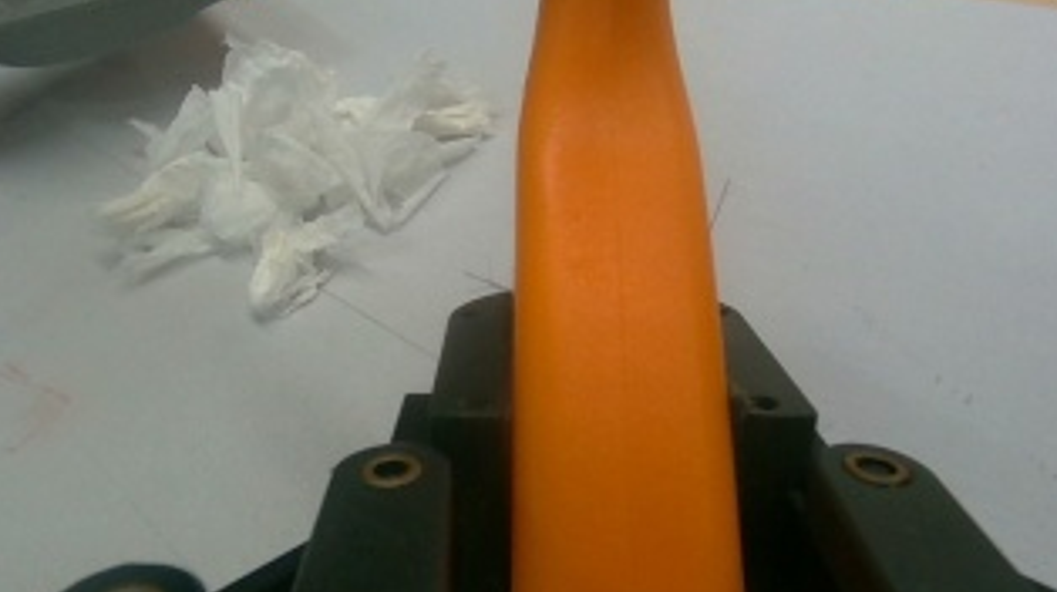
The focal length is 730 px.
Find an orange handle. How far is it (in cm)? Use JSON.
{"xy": [627, 586], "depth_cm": 6.7}
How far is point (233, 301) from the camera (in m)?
0.273
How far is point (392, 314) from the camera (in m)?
0.254
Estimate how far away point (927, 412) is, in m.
0.195
